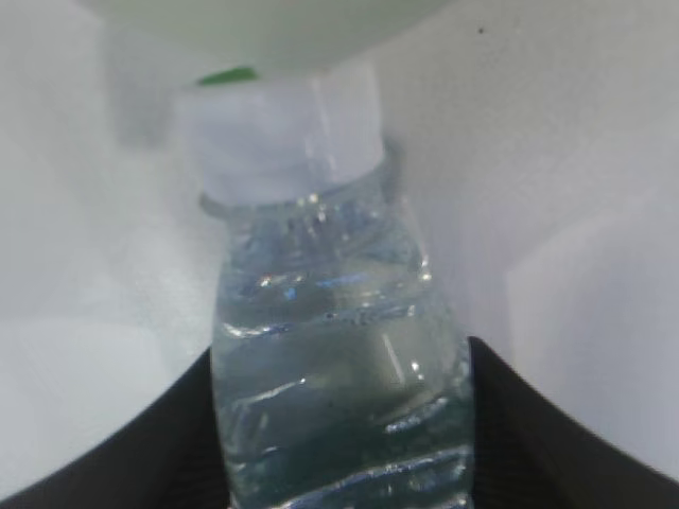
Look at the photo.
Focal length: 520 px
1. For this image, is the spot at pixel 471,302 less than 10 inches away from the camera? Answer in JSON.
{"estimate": true}
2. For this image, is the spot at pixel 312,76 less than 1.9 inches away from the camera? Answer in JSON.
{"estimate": false}
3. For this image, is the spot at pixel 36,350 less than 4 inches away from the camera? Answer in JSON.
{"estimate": false}
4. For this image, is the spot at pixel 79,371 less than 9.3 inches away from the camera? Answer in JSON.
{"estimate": true}
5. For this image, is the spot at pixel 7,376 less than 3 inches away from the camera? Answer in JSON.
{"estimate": false}
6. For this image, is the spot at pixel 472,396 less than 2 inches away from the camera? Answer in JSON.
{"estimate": false}
